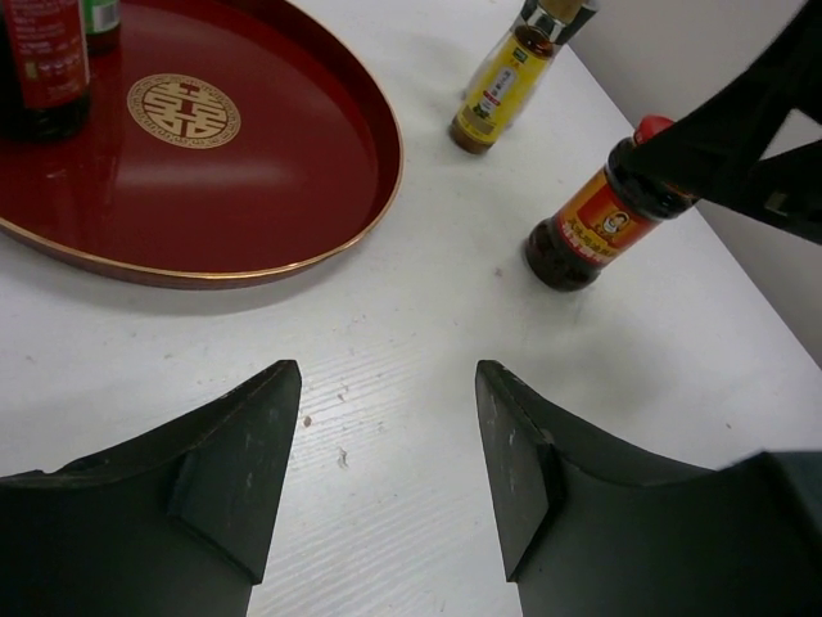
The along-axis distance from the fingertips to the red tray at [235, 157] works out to 0.210 m.
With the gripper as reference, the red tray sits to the left.
